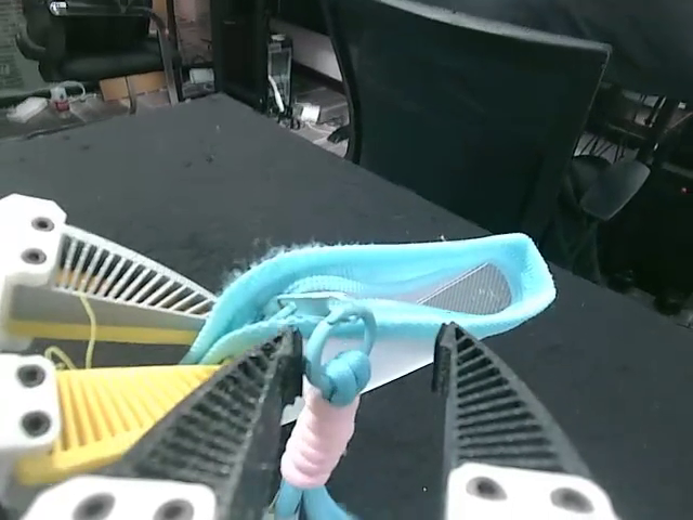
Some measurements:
does the surface at <253, 259> sit closer to the lens than the surface at <605, 453> does
A: No B: Yes

A

Looking at this photo, is the surface at <401, 234> farther from the camera than the surface at <561, 346>?
A: No B: Yes

B

How far back from the lens is the surface at <654, 287>?
A: 133.2cm B: 496.3cm C: 257.1cm D: 69.0cm

A

how far away is the surface at <605, 453> from the surface at <654, 287>
A: 59.4cm B: 120.4cm

B

Am I right that the surface at <90, 419> is closer to the camera than the surface at <205, 504>, or not?
A: No B: Yes

A

How far are the surface at <561, 346> and the surface at <205, 504> from each other?
A: 16.8cm B: 36.1cm

B

